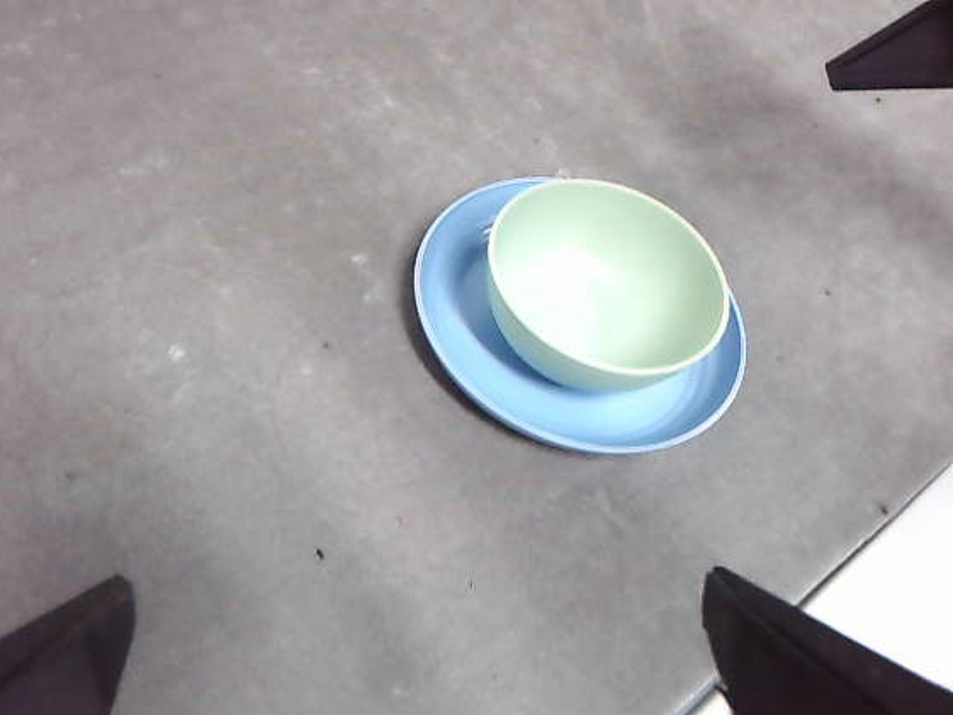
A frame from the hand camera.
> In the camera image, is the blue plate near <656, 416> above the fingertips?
yes
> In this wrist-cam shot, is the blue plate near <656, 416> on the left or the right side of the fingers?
right
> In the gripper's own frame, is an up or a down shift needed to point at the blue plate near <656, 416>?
down
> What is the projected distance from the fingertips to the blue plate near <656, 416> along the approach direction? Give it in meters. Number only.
0.303
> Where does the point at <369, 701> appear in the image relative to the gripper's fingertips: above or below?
below
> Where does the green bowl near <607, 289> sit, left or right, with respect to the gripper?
right
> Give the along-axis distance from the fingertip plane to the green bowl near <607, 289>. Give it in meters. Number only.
0.375
